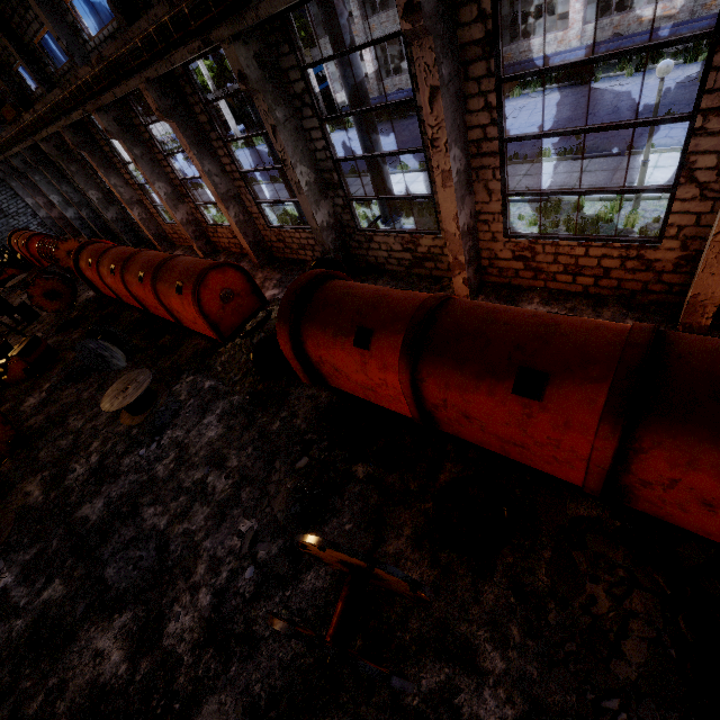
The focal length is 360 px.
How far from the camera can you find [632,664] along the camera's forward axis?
4.08 meters

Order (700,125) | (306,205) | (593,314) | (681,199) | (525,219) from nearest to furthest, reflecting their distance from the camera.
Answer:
1. (700,125)
2. (681,199)
3. (593,314)
4. (306,205)
5. (525,219)

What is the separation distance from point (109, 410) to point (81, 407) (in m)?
2.94

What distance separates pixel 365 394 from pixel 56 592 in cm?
753

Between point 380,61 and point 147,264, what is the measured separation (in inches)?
1264

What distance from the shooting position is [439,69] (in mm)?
5992

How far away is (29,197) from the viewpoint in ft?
103

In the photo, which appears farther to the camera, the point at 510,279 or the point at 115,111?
the point at 115,111

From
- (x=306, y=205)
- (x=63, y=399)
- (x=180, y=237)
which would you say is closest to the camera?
(x=306, y=205)

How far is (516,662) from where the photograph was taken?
4.50 m

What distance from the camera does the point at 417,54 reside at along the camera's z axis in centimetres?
597

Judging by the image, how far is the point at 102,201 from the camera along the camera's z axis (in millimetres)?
21000

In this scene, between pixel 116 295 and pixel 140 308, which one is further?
pixel 116 295

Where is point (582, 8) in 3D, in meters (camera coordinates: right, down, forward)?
(11.27, -17.84, 18.27)

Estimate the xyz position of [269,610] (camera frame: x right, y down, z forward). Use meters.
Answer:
(-1.46, 4.02, 5.79)

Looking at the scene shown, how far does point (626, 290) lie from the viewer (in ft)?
24.9

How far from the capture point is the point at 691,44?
1720cm

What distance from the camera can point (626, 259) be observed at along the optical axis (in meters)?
7.14

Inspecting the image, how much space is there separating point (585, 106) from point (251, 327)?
18170mm

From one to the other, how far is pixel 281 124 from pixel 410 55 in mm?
3613

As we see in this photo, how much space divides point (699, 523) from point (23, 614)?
1181 centimetres

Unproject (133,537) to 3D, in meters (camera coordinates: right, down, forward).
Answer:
(-4.85, 3.79, 7.71)

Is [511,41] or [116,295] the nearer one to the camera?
[116,295]
